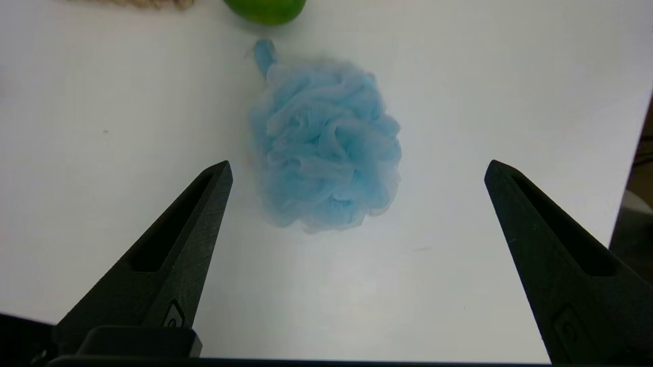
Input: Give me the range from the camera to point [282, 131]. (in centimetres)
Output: around 23.3 cm
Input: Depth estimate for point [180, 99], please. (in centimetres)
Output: around 32.8 cm
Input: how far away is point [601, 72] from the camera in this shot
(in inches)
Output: around 14.2 in
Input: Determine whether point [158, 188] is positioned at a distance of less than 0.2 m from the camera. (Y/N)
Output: N
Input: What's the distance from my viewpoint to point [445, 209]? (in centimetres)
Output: around 34.9 cm
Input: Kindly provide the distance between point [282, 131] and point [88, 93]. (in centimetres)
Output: around 22.8 cm
